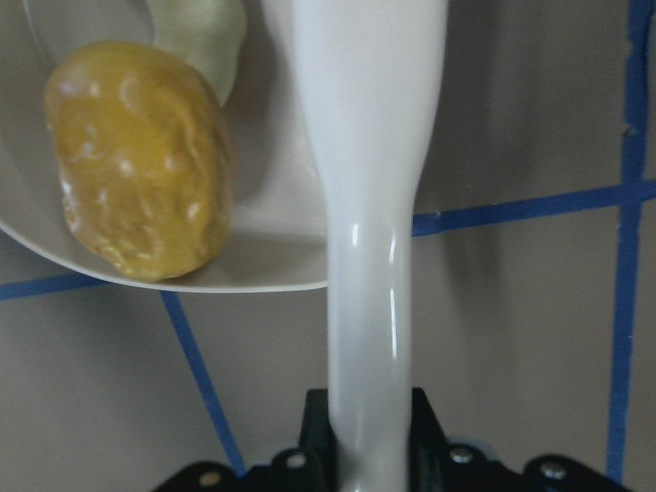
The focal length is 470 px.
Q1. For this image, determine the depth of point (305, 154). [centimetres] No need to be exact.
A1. Roughly 21 cm.

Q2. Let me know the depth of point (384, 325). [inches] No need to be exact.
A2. Depth: 5 in.

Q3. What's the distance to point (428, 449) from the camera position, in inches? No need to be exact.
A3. Approximately 5 in.

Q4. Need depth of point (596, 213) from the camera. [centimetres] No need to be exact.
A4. The depth is 22 cm.

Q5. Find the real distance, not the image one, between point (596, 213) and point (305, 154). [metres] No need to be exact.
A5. Roughly 0.14 m.

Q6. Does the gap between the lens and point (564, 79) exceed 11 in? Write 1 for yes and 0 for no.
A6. 0

